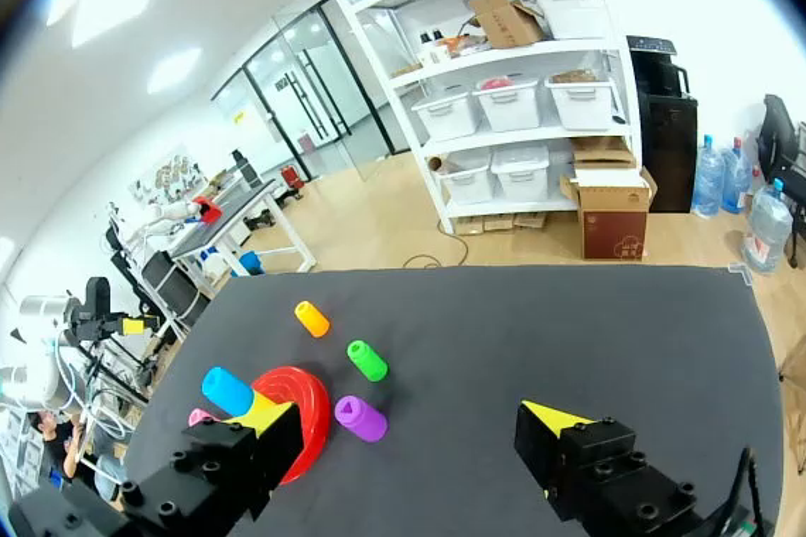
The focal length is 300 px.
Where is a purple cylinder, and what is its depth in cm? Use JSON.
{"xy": [355, 414], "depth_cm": 27.0}
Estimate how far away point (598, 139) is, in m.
1.226
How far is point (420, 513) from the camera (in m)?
0.230
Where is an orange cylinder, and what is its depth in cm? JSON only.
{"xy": [308, 315], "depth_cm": 42.9}
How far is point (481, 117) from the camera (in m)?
1.387
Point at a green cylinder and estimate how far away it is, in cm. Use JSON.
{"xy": [365, 358], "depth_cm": 33.5}
